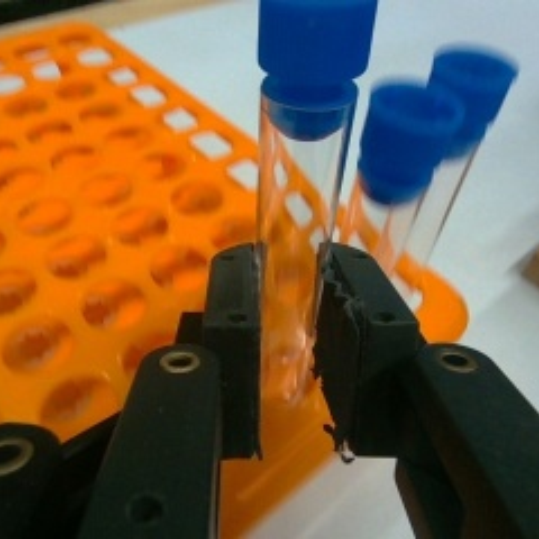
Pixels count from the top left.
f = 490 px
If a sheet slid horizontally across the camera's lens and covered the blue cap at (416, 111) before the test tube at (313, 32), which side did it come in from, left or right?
Right

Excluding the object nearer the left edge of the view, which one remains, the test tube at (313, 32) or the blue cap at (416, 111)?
The blue cap

